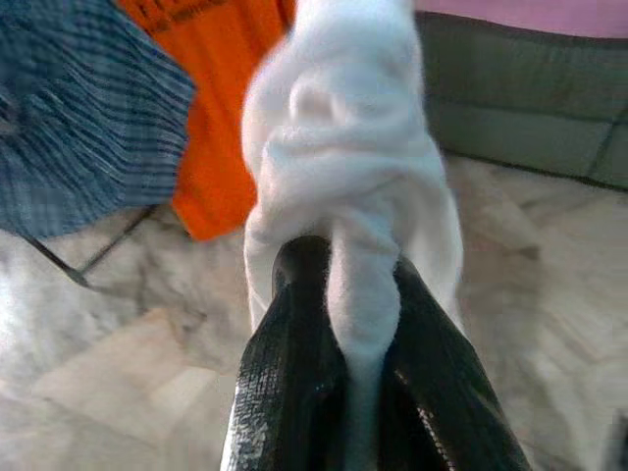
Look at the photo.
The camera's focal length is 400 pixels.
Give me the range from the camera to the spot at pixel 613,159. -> 904 mm.
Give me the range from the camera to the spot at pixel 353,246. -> 65 mm.
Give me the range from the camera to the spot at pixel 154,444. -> 771 mm.
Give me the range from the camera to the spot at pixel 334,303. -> 61 mm.
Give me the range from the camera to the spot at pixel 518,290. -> 861 mm.
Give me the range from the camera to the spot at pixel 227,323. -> 892 mm.
